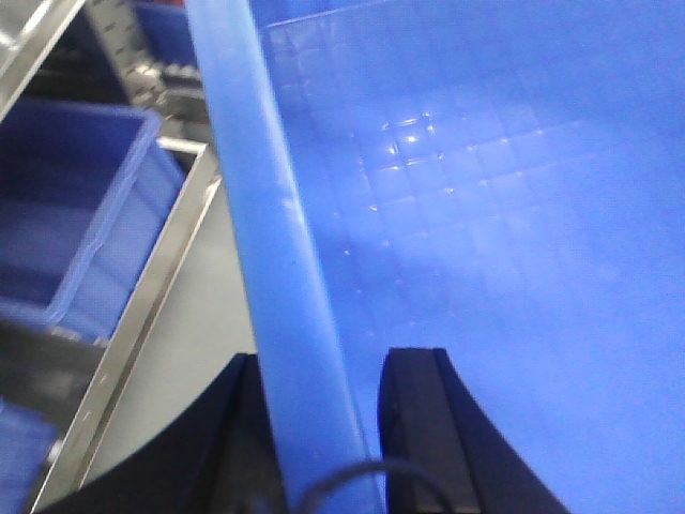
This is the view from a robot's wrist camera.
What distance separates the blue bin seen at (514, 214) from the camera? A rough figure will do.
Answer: About 28 cm
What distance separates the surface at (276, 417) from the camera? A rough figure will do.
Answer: About 9 cm
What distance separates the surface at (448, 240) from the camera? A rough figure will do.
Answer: About 27 cm
